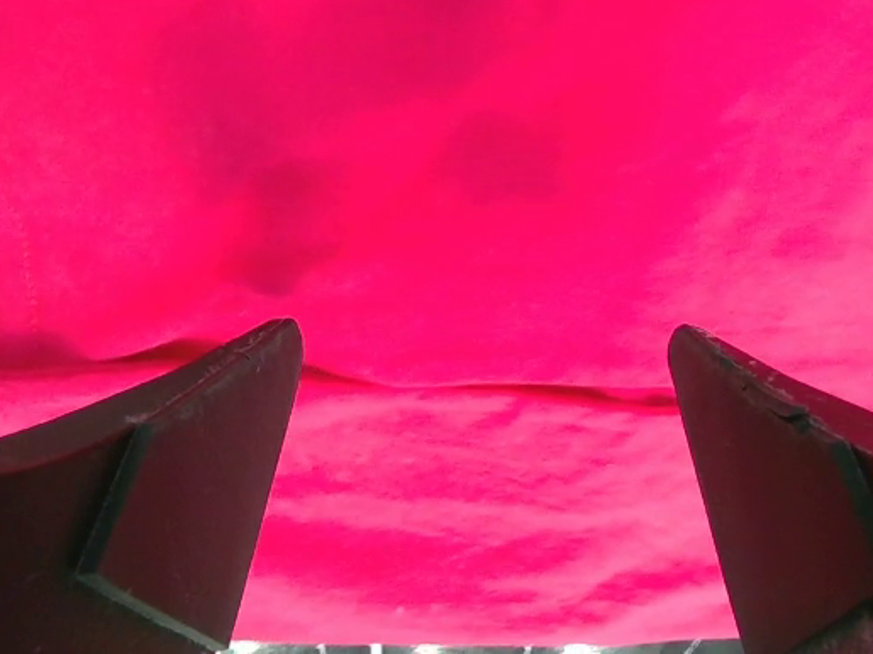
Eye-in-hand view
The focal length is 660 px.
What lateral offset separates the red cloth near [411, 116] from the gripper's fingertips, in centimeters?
left 1.6 cm
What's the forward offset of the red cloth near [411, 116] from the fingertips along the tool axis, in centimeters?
3.1 cm
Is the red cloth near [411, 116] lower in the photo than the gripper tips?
no
